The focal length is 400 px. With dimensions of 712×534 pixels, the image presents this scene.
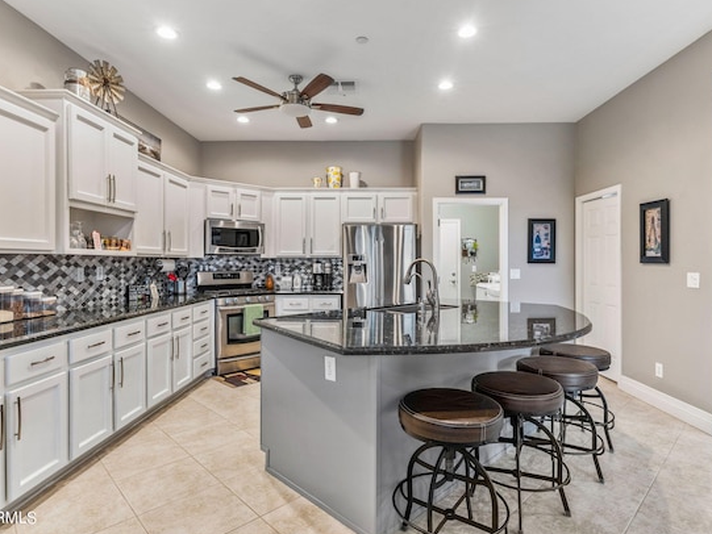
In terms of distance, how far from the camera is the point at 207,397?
381 cm

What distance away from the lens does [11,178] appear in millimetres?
2300

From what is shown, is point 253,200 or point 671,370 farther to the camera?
point 253,200

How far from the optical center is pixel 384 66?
3397 mm

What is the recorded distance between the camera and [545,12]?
2.62 metres

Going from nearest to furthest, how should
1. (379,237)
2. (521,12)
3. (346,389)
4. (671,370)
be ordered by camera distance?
(346,389), (521,12), (671,370), (379,237)

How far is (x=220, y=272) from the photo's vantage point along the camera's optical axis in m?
5.11

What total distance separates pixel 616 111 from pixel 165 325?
4807mm

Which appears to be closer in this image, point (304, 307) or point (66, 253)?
point (66, 253)

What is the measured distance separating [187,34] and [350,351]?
272cm

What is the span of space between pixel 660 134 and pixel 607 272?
147 cm

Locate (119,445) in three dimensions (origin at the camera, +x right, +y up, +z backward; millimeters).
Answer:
(-1662, -1253, -2841)

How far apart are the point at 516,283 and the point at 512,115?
6.48ft

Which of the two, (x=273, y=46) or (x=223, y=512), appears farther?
(x=273, y=46)

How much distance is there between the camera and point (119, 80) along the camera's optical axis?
10.3ft

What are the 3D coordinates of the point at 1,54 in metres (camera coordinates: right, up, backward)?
(-2.28, 1.37, -2.58)

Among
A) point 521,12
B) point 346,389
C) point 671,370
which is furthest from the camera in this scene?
point 671,370

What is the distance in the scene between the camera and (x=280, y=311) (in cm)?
487

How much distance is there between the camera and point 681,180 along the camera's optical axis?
10.4ft

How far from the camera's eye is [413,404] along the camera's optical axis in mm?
1719

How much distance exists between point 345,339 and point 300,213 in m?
3.72

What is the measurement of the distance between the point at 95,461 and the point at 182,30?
118 inches

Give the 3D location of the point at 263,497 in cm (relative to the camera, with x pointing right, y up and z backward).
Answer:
(-50, -126, -220)
